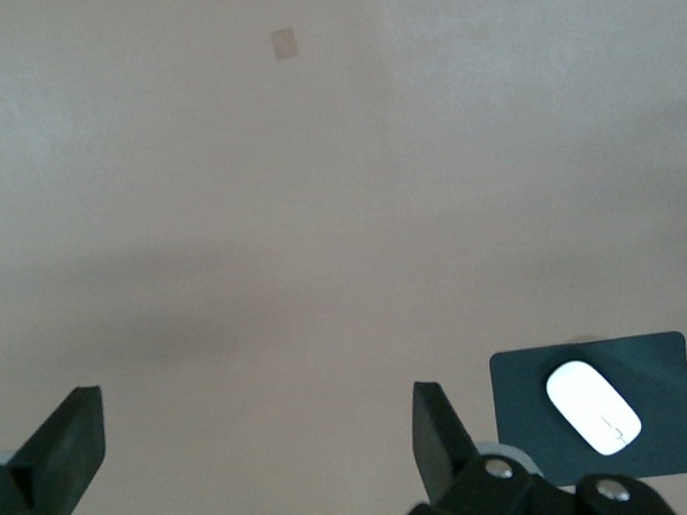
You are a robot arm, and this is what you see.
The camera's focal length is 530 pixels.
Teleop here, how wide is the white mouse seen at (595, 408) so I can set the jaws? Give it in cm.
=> 5.6 cm
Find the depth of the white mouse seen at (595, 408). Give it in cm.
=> 53.7 cm
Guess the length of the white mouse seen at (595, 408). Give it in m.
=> 0.108 m
